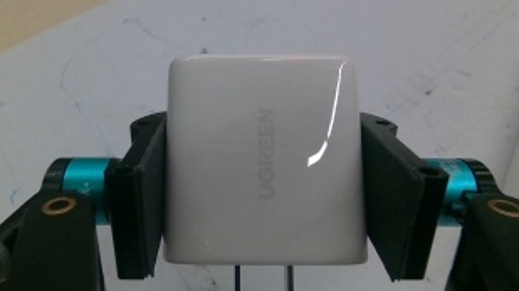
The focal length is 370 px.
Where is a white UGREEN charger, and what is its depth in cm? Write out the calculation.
Pixel: (264, 207)
Edge pixels: (168, 160), (360, 160)
Span in pixels = 360 − 168 = 192 px
Physical span ≈ 4.8 cm
Distance = focal length × physical span ÷ span in pixels = 370 × 4.8 ÷ 192 = 9.2 cm
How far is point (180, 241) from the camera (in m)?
0.090
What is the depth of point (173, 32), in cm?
26.9
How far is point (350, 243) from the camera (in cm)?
8.8
